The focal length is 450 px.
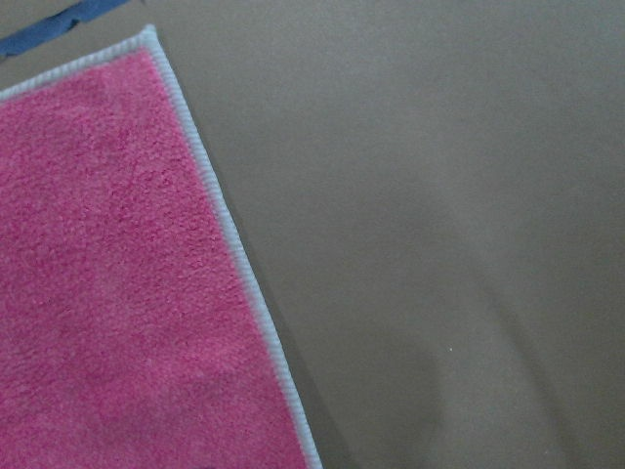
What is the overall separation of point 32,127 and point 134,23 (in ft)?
0.21

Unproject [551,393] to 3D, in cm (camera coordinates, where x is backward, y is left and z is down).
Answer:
(-18.4, -9.7, 6.5)

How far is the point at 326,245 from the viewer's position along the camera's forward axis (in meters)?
0.19

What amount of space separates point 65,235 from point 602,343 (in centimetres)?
22.8

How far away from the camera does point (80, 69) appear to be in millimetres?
198

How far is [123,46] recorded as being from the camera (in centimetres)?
19.8

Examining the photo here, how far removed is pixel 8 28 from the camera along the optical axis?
0.661 feet

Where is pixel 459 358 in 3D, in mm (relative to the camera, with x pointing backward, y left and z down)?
(-186, -60, 52)

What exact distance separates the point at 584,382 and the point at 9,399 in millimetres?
240

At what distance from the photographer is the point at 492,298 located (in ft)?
0.61

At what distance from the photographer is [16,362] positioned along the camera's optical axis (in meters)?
0.19

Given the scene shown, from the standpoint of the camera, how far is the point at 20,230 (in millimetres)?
194

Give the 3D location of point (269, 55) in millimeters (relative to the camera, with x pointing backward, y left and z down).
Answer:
(-196, 19, -77)

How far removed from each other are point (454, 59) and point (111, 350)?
0.19 metres

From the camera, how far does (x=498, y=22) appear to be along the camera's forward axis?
193mm

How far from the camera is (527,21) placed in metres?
0.19

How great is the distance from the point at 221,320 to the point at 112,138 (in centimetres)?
9.2

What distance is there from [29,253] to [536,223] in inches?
8.45
